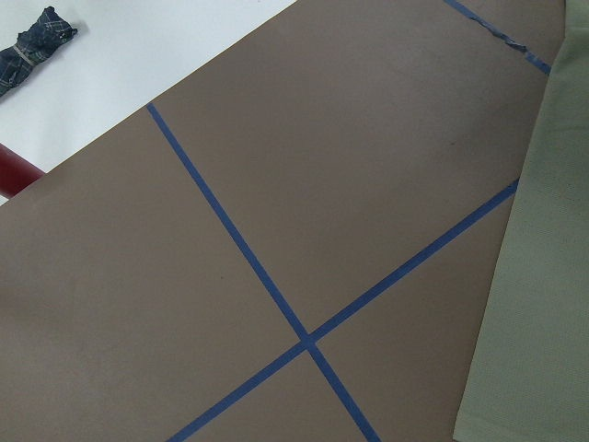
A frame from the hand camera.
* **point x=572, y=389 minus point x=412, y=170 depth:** -4.4 inches
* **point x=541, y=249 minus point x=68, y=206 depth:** -5.8 inches
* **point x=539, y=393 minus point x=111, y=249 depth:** -6.0 inches
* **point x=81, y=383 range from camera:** 18.5 inches
